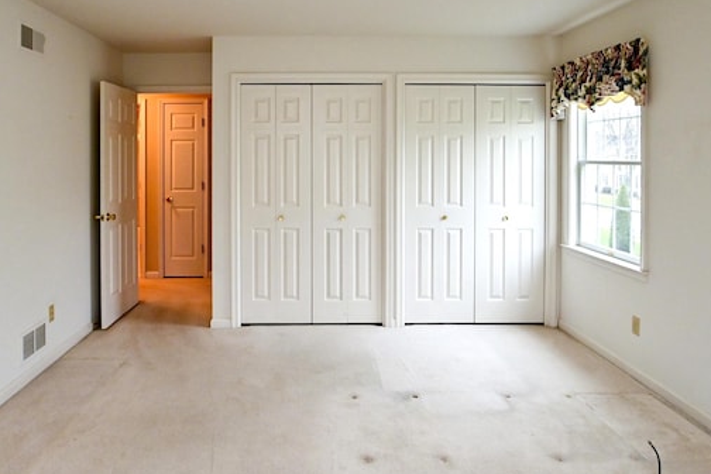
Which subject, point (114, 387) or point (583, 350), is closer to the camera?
point (114, 387)

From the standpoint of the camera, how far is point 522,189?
522 centimetres

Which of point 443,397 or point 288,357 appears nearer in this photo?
point 443,397

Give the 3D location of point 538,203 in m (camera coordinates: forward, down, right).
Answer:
(5.22, -0.27, 1.48)

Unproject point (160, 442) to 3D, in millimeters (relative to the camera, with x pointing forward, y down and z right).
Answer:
(2943, 964, -918)

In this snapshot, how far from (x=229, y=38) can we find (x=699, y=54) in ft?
10.8

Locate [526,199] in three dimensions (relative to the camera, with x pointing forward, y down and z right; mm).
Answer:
(5223, -302, 1390)

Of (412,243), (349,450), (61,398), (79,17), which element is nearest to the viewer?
(349,450)

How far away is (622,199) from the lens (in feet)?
13.9

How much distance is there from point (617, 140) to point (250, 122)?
2.72m

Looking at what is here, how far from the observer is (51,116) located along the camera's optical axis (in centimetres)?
417

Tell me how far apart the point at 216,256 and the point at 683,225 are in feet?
11.0

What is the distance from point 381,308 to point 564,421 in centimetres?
221

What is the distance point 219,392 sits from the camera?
3640 mm

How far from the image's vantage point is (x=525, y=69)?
5160mm

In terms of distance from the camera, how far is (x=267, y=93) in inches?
201

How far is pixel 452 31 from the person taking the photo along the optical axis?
4913 millimetres

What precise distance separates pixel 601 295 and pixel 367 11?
252 centimetres

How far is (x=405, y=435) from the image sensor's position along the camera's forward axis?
120 inches

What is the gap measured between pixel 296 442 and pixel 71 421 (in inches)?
47.3

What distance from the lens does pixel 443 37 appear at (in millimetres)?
5108

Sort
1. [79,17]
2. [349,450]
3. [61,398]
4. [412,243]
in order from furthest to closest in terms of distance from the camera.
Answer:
[412,243], [79,17], [61,398], [349,450]

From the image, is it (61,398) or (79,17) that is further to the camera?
(79,17)
